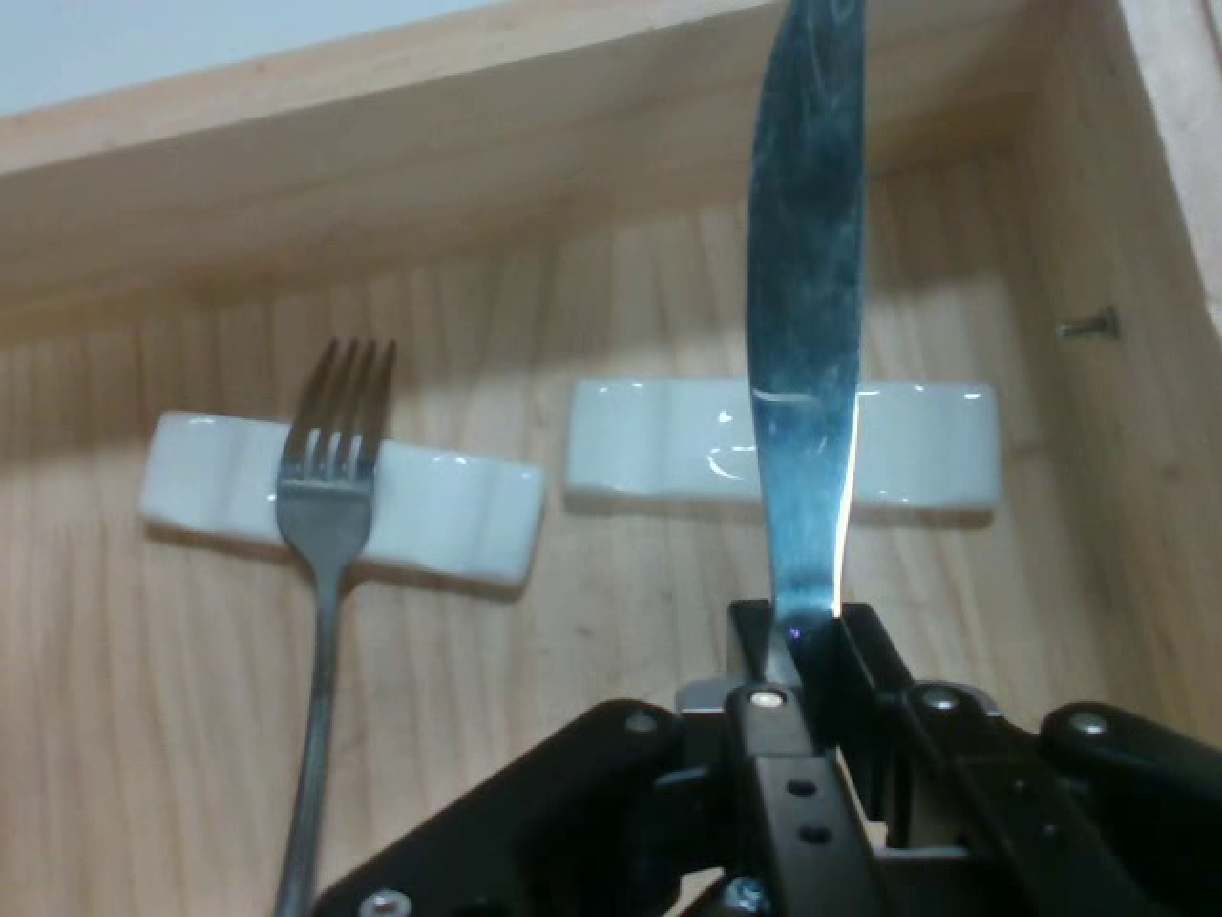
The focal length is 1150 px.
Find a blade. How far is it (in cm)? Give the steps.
Position in the image: (808, 170)
Edge pixels: (748, 351), (857, 353)
Apparent span = sqrt((857 - 748)**2 + (353 - 351)**2) = 109 px
Actual span ~ 1.7 cm
Distance = focal length * actual span / apparent span = 1150 * 1.7 / 109 = 17.9 cm
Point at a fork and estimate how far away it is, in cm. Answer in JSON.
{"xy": [325, 478], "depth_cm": 31.6}
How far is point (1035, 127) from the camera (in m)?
0.296
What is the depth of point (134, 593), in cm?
33.1
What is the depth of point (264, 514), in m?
0.318
